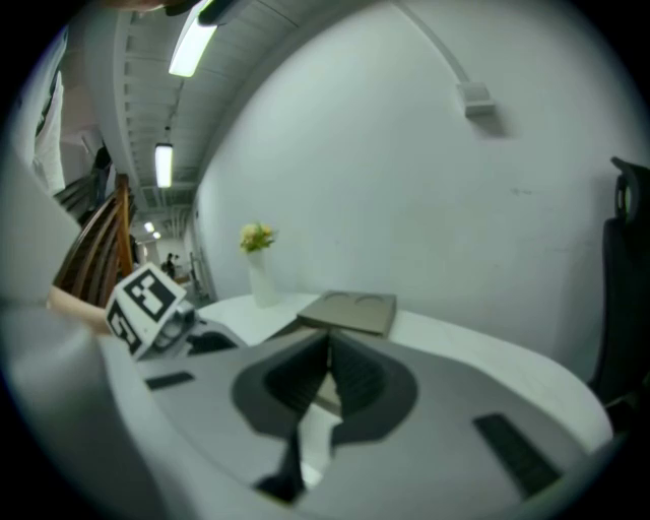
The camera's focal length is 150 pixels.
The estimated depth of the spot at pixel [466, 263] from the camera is 12.9 inches.
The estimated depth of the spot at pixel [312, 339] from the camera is 3.7 inches.
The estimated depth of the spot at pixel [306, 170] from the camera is 23.6 inches.
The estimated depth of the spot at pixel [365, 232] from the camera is 19.6 inches.
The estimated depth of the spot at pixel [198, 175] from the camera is 82.6 inches.
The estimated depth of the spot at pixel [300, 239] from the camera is 27.2 inches.
